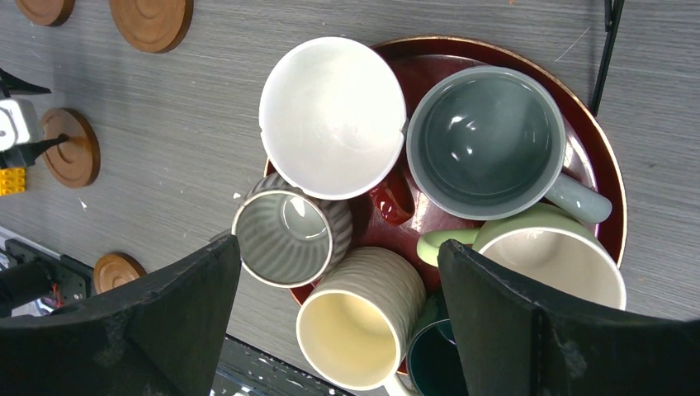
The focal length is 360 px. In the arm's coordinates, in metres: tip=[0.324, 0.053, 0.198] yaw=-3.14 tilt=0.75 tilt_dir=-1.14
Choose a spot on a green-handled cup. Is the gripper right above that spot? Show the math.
Green-handled cup: pixel (538, 242)
Where the gripper would land: (399, 197)
Error right in the image: about 0.101 m
Error up in the image: about -0.042 m
Image right, in the arm's axes = (cos(yaw), sin(yaw)) = (cos(-3.14), sin(-3.14)) = (-1.000, -0.002)
Image up, in the arm's axes = (-sin(yaw), cos(yaw)) = (0.002, -1.000)
Move = error right * image right + error up * image up = 0.101 * (-1.000, -0.002) + (-0.042) * (0.002, -1.000) = (-0.101, 0.042) m
New position = tip + move = (0.324, 0.053) + (-0.101, 0.042) = (0.223, 0.095) m
Distance to move = sqrt((-0.101)^2 + 0.042^2) = 0.109 m
Lined up (within 0.02 m)? 0.109 >= 0.02, so no
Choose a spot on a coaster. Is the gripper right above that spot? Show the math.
Coaster: pixel (152, 22)
Where the gripper would land: (399, 197)
Error right in the image: about -0.288 m
Error up in the image: about 0.160 m
Image right, in the arm's axes = (cos(yaw), sin(yaw)) = (cos(-3.14), sin(-3.14)) = (-1.000, -0.002)
Image up, in the arm's axes = (-sin(yaw), cos(yaw)) = (0.002, -1.000)
Move = error right * image right + error up * image up = -0.288 * (-1.000, -0.002) + 0.160 * (0.002, -1.000) = (0.288, -0.159) m
New position = tip + move = (0.324, 0.053) + (0.288, -0.159) = (0.612, -0.106) m
Distance to move = sqrt(0.288^2 + (-0.159)^2) = 0.329 m
Lined up (within 0.02 m)? 0.329 >= 0.02, so no
